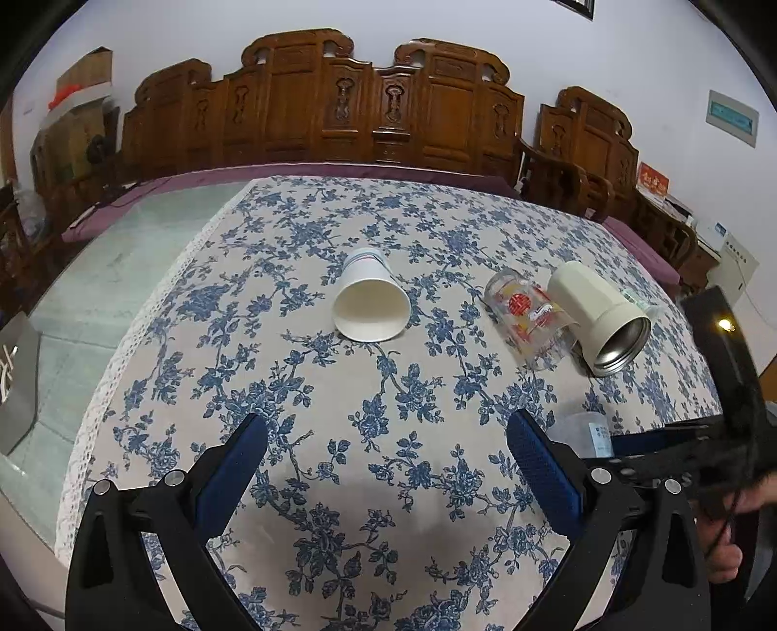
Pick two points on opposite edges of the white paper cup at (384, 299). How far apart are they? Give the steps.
True size ≈ 6.6 cm
Edge pixels: (339, 288), (412, 307)
Size in the image = √((412 - 339)² + (307 - 288)²) = 75 px
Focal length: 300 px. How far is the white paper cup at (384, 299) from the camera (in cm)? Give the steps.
Distance = focal length × true size / size in the image = 300 × 6.6 / 75 = 26.4 cm
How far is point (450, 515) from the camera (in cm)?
17.9
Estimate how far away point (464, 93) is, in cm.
98.2
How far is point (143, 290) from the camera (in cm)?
31.1
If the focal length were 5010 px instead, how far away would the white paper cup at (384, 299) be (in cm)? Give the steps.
Distance = focal length × true size / size in the image = 5010 × 6.6 / 75 = 440.9 cm
